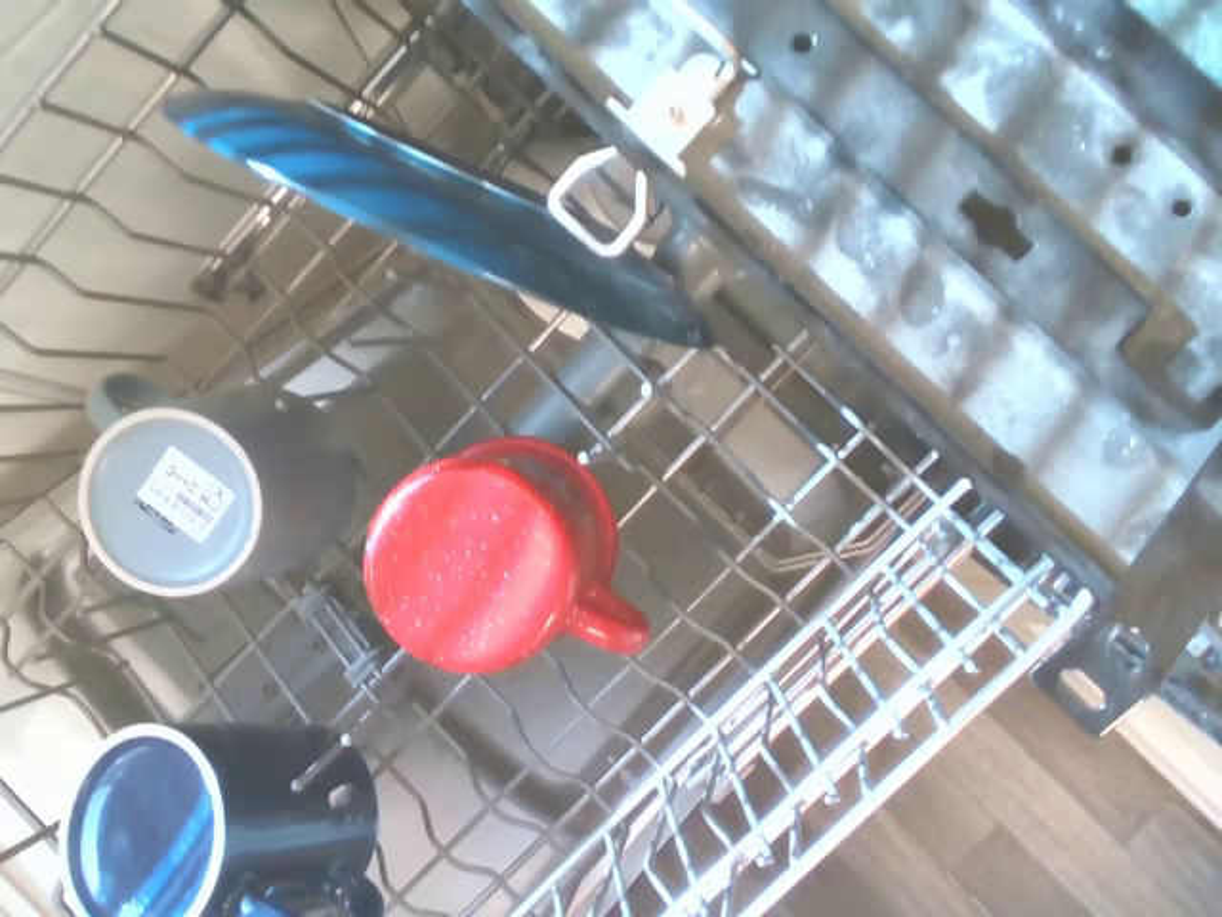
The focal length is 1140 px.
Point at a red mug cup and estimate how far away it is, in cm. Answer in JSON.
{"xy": [493, 543], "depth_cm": 41.1}
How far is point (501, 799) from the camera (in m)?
0.54
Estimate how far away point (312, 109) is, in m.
0.35
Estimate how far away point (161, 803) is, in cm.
45.2
